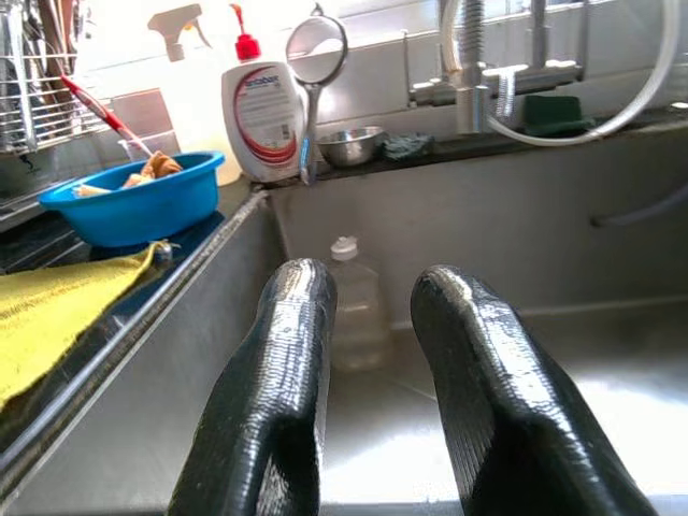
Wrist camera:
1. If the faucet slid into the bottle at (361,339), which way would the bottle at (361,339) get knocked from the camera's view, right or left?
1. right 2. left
2. left
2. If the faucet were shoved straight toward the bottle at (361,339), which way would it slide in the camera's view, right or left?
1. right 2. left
2. left
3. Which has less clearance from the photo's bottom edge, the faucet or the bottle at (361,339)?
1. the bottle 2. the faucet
1. the bottle
